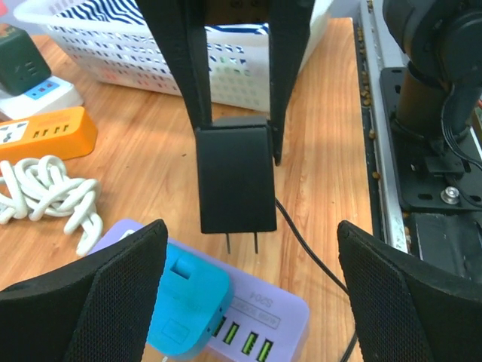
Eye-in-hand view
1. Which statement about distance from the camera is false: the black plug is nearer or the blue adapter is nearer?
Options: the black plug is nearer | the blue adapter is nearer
the blue adapter is nearer
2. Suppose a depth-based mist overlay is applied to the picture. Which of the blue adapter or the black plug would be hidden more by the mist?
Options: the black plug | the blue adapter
the blue adapter
